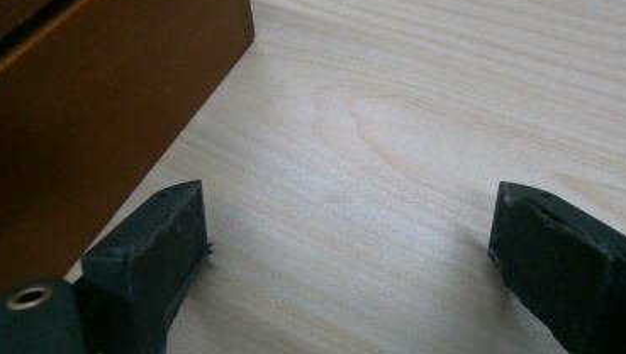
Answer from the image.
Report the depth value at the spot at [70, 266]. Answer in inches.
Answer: 4 inches
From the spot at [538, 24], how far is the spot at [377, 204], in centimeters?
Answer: 11 centimeters
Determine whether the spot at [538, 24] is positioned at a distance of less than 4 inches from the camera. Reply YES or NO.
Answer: NO
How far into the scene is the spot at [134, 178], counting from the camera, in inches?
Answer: 4 inches
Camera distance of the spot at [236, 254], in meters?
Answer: 0.10 meters
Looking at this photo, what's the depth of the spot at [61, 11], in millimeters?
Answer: 74 millimeters
